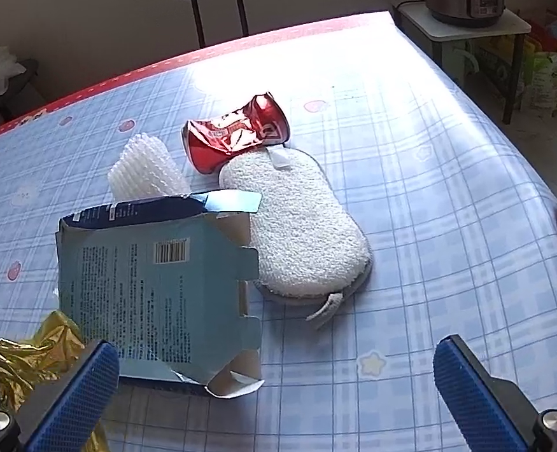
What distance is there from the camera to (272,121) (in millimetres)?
352

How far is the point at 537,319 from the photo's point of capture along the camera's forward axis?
194mm

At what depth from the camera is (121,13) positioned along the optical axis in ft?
3.88

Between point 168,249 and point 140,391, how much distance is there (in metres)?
0.12

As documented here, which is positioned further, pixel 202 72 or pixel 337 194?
pixel 202 72

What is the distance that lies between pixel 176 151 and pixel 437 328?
33.9 centimetres

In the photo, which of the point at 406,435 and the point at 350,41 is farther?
the point at 350,41

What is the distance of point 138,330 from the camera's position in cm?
25.6

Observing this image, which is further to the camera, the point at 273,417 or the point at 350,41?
the point at 350,41

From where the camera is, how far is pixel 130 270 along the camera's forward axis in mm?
268

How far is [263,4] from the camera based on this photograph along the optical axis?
1.25 metres

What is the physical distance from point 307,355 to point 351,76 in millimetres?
333

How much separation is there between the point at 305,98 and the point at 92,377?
400 millimetres

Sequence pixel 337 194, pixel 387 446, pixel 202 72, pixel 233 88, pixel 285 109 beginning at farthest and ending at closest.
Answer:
pixel 202 72, pixel 233 88, pixel 285 109, pixel 337 194, pixel 387 446

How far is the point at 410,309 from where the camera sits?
255mm

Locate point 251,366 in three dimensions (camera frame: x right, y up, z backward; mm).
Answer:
(-17, -89, -236)

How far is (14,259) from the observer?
0.41m

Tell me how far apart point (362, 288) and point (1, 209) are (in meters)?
0.54

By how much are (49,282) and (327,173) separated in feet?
1.01

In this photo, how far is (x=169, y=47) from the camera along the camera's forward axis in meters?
1.33

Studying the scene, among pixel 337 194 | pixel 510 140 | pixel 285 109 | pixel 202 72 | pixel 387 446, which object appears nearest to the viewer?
pixel 387 446

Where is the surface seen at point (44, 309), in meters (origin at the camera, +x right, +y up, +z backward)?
(-0.242, -0.087, -0.347)

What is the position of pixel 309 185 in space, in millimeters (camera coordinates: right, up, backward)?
(25, 33, -321)
